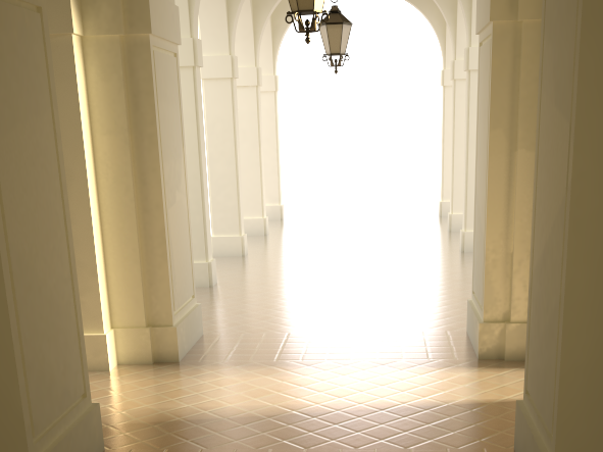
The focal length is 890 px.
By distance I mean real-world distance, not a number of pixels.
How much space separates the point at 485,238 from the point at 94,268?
14.3 ft

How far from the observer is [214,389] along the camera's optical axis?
9311 millimetres

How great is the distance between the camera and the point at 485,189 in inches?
404

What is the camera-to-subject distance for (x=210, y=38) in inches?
754

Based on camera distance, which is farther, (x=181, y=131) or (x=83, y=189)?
(x=181, y=131)

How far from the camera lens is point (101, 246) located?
10332 millimetres

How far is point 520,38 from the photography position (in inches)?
389

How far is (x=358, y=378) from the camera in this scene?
377 inches

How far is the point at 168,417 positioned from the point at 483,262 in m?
4.11

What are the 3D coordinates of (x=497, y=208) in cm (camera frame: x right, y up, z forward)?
(215, 18, 1007)

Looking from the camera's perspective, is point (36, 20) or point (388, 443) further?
point (388, 443)

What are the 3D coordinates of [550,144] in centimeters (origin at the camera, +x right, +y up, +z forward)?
(169, 54, 631)

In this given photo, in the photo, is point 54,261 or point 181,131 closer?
point 54,261

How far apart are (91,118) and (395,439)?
199 inches

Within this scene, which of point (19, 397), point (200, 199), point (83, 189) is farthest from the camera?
point (200, 199)

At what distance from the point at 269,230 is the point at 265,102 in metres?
4.24

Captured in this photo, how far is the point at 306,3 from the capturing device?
8.38 m

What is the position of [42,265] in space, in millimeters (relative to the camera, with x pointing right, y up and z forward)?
(-1877, -293, 6620)

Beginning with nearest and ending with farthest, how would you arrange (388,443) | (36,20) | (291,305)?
(36,20) → (388,443) → (291,305)

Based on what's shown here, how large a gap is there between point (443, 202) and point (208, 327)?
15.3 meters

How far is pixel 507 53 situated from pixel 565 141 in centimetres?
433

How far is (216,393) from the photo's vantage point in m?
9.15

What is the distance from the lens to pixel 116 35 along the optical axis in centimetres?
1014
